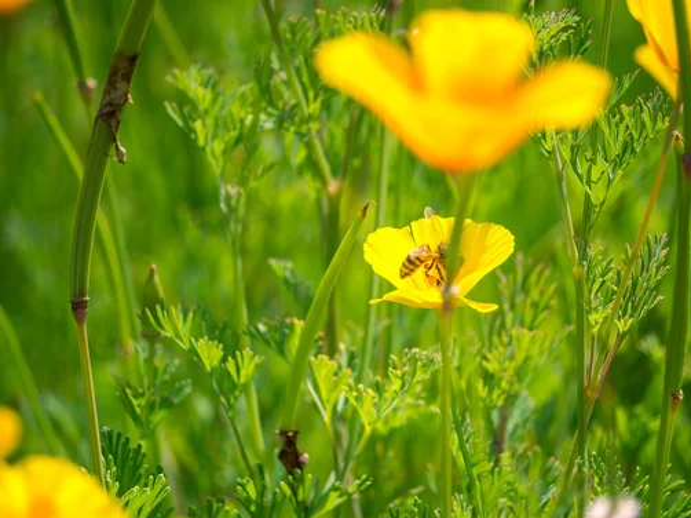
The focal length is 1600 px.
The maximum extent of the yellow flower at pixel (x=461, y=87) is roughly 0.057 metres.
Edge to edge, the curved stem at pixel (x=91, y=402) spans 0.003 metres.
